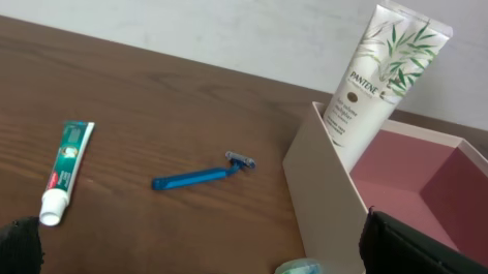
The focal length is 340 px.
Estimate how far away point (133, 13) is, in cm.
57.9
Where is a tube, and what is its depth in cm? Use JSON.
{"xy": [404, 37], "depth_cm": 28.0}
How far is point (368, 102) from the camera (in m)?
0.30
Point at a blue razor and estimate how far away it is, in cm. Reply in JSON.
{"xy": [186, 179], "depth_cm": 34.4}
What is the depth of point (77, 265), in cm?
25.0
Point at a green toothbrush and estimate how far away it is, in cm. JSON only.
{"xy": [299, 272], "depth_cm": 27.0}
